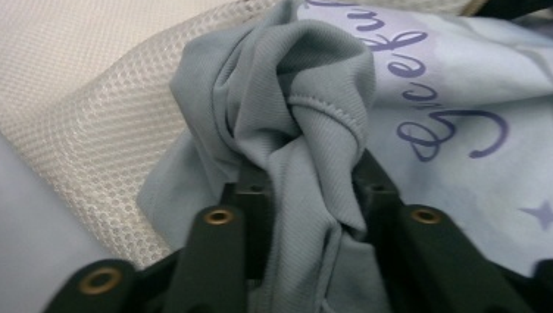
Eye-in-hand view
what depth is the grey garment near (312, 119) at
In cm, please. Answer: 8.4 centimetres
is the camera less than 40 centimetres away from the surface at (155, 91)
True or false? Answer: true
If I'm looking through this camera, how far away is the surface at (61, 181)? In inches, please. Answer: 6.0 inches
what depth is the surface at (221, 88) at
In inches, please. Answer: 3.7 inches
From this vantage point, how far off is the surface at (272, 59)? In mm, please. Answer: 81 millimetres
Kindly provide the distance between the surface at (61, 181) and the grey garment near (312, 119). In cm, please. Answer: 13.6 centimetres
